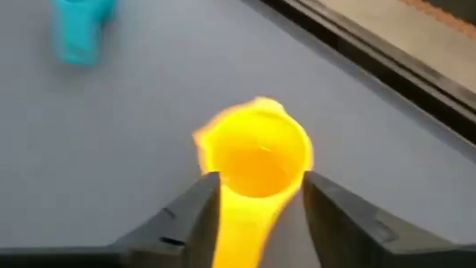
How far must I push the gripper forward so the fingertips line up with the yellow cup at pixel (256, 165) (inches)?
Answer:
4.2 in
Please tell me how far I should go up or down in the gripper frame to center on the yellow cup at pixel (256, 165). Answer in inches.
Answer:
down 1.6 in
